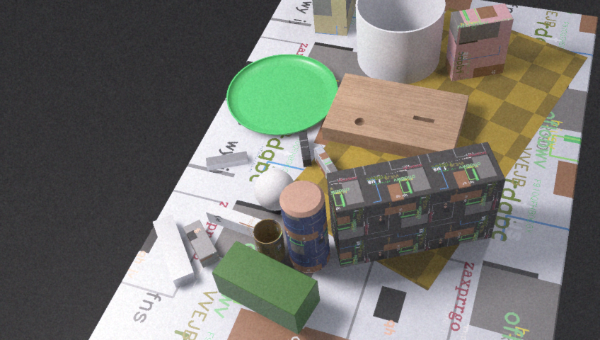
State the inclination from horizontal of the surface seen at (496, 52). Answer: 90°
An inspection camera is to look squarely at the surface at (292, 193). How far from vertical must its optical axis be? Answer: 0°
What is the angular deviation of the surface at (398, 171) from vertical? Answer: 90°
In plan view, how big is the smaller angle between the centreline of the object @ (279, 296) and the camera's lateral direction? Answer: 31°
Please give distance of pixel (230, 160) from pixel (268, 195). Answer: 5 inches
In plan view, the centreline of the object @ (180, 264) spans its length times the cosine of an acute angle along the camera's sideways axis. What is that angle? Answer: 67°
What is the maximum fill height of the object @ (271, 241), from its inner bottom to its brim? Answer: 2 inches
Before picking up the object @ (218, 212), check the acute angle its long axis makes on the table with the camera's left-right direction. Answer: 25°
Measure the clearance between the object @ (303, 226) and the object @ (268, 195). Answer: 2 inches
